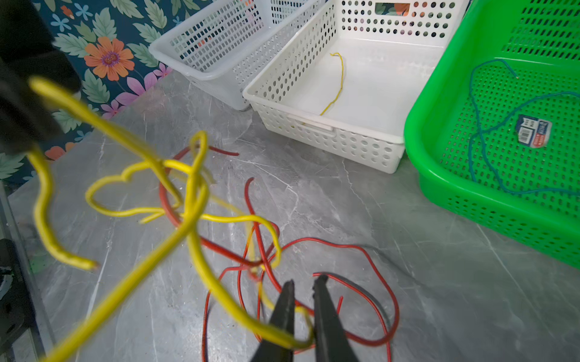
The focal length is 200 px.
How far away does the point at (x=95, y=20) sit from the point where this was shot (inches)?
19.6 in

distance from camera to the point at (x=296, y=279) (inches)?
9.6 in

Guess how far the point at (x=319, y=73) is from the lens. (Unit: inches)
17.5 in

